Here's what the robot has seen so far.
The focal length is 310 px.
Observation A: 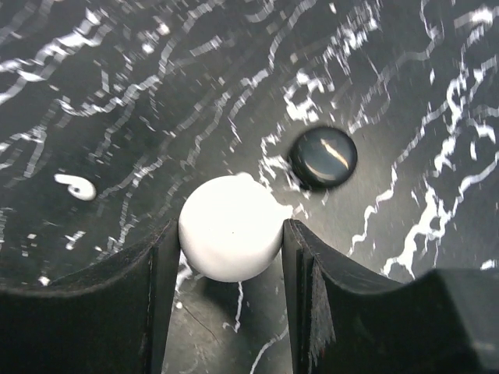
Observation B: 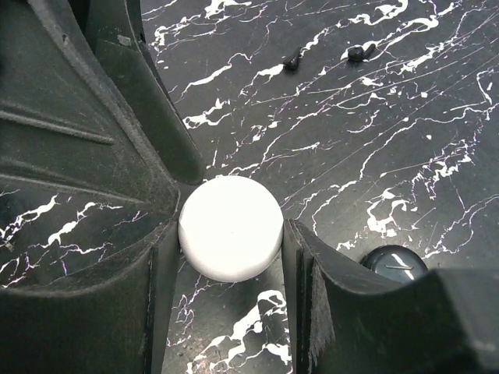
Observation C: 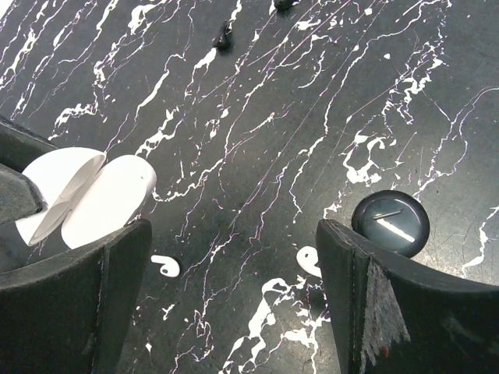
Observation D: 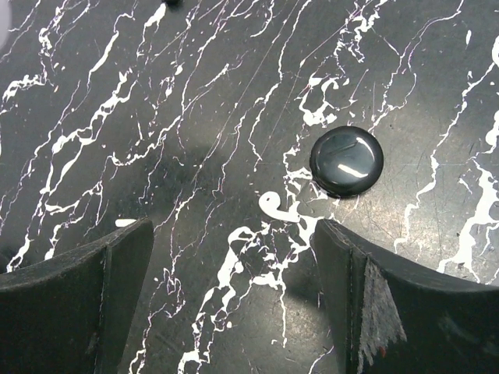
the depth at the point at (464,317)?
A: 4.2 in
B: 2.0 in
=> B
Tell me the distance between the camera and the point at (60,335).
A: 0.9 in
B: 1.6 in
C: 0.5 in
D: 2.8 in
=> D
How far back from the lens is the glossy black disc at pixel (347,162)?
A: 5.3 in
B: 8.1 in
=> B
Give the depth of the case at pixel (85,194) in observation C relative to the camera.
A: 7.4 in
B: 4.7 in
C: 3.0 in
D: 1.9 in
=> B
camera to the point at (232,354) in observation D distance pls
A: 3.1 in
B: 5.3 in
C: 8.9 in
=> C
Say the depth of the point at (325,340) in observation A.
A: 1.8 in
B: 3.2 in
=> B
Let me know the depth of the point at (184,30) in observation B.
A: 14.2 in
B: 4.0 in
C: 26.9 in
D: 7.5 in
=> A
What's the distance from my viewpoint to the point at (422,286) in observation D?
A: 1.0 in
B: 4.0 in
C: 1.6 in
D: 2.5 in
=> D
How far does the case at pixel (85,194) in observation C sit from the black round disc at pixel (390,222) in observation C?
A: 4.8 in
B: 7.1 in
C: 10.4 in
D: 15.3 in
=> B
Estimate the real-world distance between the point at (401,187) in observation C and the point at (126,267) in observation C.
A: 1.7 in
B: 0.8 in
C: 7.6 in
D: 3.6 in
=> C
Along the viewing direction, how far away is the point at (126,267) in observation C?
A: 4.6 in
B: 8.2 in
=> A
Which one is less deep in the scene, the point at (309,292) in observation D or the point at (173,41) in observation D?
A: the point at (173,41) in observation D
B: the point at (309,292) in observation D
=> B
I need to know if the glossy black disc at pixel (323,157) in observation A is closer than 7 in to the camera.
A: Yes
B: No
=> B
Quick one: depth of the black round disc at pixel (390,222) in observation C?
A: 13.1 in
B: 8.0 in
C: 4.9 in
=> B
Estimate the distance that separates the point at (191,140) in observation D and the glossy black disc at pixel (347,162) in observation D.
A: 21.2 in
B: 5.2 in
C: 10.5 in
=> B
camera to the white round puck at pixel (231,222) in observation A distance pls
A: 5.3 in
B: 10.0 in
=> A
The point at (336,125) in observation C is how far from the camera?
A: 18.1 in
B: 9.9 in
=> B
